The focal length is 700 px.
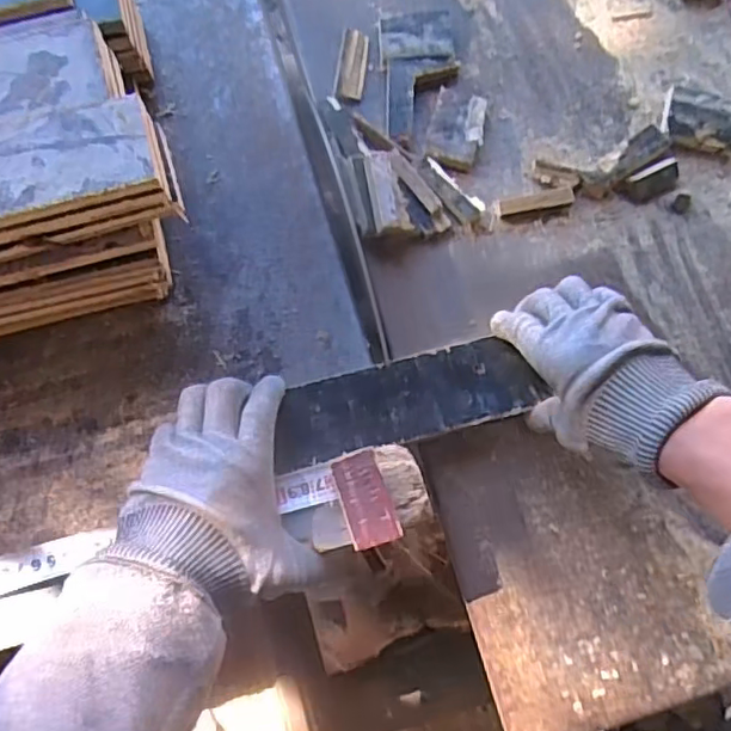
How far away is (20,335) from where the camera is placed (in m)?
0.546

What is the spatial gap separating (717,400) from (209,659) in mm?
314

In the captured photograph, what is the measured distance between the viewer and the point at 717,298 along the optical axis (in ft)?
1.859

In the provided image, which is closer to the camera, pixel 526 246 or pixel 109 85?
pixel 109 85

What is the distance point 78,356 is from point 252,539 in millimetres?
222

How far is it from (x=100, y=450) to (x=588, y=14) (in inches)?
21.62

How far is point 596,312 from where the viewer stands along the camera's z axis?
45.3cm

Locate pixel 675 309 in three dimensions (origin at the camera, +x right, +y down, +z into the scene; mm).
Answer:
(246, -44, 560)

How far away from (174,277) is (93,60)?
0.167 meters

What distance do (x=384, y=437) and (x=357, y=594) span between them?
0.481m

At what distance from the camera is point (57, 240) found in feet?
1.491

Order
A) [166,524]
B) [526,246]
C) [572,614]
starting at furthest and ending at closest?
[526,246]
[572,614]
[166,524]

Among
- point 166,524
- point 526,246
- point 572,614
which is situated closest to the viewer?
point 166,524

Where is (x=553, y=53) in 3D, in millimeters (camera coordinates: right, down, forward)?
(163, -270, 609)

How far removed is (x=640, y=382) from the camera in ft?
1.381

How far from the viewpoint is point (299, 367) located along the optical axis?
543 millimetres

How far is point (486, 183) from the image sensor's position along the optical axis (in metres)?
0.585

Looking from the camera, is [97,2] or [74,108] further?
[97,2]

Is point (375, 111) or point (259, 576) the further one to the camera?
point (375, 111)

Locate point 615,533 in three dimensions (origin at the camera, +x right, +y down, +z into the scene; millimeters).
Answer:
(186, 125, 525)

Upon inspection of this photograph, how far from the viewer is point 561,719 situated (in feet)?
1.627

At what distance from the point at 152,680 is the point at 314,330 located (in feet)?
0.934

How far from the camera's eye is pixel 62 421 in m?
0.535
